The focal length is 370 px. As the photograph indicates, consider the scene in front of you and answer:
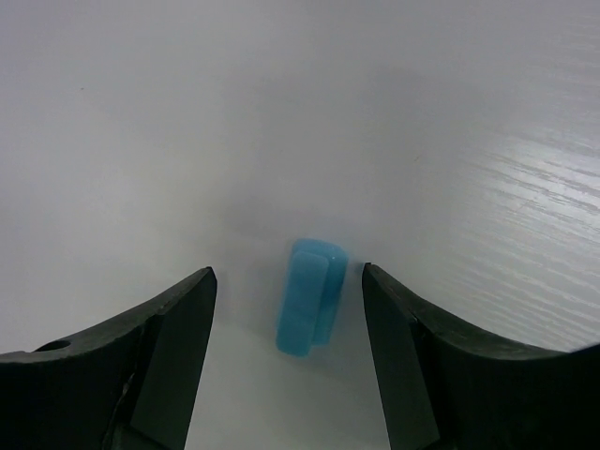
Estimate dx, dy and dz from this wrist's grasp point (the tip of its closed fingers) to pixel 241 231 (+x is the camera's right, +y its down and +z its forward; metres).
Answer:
(-0.022, -0.018, 0.018)

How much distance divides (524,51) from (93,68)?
20.3 centimetres

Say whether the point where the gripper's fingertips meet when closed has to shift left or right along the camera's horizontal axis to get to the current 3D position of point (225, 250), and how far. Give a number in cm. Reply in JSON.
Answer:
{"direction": "left", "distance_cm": 3.0}

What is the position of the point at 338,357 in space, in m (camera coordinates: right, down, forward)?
(0.015, 0.054, 0.153)

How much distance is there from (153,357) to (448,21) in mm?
154

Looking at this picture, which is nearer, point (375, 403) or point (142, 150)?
point (375, 403)

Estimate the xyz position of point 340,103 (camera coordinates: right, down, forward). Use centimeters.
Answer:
(1.6, -5.2, 15.4)

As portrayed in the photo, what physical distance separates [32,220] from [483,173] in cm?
23.1

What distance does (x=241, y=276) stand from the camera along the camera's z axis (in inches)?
6.58

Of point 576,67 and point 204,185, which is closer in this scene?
point 576,67

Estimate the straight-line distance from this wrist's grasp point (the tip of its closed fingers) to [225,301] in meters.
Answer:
0.039

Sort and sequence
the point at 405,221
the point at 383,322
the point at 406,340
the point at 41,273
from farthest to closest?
the point at 41,273, the point at 405,221, the point at 383,322, the point at 406,340

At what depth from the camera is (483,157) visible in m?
0.138

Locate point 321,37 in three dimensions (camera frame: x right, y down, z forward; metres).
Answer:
(0.008, -0.081, 0.157)

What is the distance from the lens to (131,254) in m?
0.185

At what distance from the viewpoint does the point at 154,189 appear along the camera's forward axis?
7.16 inches

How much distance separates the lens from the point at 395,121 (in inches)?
5.81

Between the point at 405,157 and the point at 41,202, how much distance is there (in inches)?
7.69

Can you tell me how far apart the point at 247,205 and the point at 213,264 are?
32 mm

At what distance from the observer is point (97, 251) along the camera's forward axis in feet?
0.630

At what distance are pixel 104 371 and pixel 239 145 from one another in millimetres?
119

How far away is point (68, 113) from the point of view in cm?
19.9

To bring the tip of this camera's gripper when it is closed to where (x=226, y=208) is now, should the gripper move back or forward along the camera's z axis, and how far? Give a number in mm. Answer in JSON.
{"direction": "forward", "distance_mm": 21}

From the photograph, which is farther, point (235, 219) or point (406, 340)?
point (235, 219)

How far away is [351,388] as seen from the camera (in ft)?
0.498

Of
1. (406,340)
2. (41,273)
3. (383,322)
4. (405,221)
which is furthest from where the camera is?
(41,273)

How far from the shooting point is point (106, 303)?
0.623ft
